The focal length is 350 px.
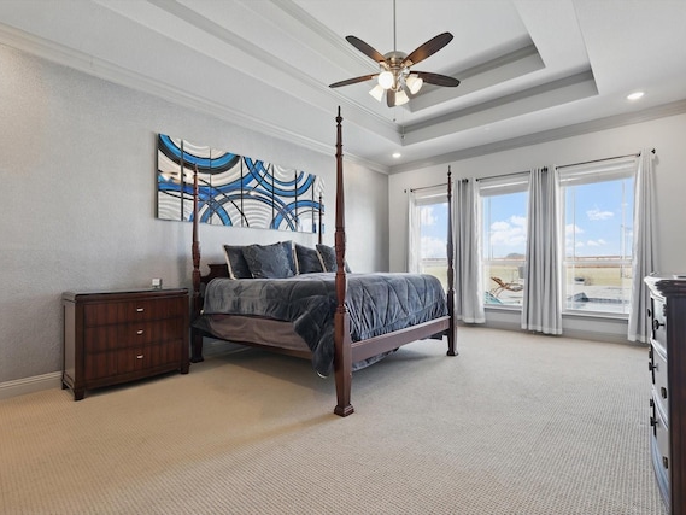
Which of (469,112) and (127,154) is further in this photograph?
(469,112)

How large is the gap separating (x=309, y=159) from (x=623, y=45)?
3638 millimetres

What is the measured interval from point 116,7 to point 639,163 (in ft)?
17.1

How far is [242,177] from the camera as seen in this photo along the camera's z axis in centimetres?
424

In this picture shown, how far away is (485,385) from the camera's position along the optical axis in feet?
9.10

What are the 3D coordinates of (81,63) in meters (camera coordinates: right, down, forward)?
(-2.18, -1.62, 3.06)

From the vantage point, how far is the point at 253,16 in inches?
115

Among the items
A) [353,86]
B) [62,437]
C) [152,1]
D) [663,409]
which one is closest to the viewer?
[663,409]

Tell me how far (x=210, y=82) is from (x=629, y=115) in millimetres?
4708

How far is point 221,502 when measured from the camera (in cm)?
148

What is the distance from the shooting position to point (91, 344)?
2725 mm

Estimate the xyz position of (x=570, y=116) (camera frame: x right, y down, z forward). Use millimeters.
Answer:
(2777, -1715, 4169)

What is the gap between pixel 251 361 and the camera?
3707 millimetres

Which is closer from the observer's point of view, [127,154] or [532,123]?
[127,154]

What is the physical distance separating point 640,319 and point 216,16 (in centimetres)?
519

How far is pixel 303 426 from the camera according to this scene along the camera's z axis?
2172mm

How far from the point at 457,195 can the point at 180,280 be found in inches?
158

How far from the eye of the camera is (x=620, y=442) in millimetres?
1849

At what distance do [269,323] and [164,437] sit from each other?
43.0 inches

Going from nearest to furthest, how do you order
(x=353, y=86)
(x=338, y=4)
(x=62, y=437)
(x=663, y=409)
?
(x=663, y=409), (x=62, y=437), (x=338, y=4), (x=353, y=86)

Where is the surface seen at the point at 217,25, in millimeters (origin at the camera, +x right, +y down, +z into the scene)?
(-1011, -1877, 2917)

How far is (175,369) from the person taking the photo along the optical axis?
3.24 metres

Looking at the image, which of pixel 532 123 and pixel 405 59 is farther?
pixel 532 123
